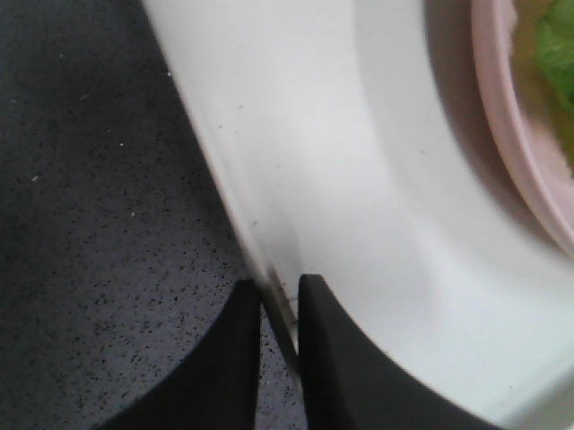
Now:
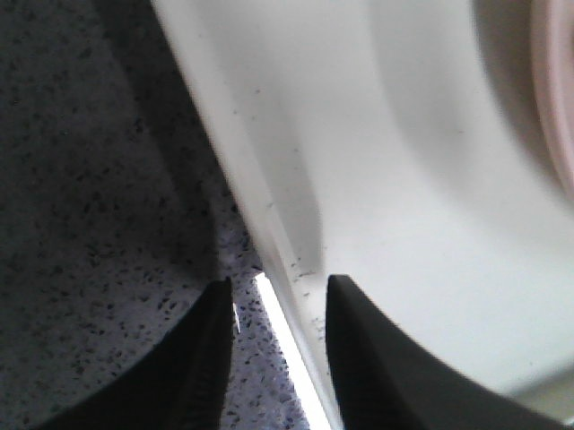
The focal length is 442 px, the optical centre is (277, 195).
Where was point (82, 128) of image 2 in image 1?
[99, 260]
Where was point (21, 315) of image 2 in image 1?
[53, 367]
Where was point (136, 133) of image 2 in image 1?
[126, 261]
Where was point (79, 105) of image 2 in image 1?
[98, 249]
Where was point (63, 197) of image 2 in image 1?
[85, 296]
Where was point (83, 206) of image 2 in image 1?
[95, 300]
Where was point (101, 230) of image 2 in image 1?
[103, 313]
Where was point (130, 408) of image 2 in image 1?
on the gripper
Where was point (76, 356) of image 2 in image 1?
[82, 393]
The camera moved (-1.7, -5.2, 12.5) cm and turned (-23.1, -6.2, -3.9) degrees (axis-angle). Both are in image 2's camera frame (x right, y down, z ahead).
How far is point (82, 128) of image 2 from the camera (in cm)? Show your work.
Match in image 1: (99, 260)
Lens distortion: small
With the camera's turn undone = (99, 260) rotated by (23.1, 6.2, 3.9) degrees = (151, 69)
Disparity in x = 151 − 82 = 69 px
Pixels from centre = 151 − 277 = -126 px
Depth = (focal length × move right − pixels from centre × move ahead) ÷ disparity = (442 × (-1.7) − (-126) × 12.5) ÷ 69 = (-751.4 − (-1575)) ÷ 69 = 823.6 ÷ 69 = 11.9 cm
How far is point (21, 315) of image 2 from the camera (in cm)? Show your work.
Match in image 1: (53, 367)
Lens distortion: small
With the camera's turn undone = (53, 367) rotated by (23.1, 6.2, 3.9) degrees = (118, 165)
Disparity in y = 165 − 315 = -150 px
Pixels from centre = 165 − 195 = -30 px
Depth = (focal length × move down − pixels from centre × move ahead) ÷ disparity = (442 × (-5.2) − (-30) × 12.5) ÷ (-150) = (-2298.4 − (-375)) ÷ (-150) = -1923.4 ÷ (-150) = 12.8 cm
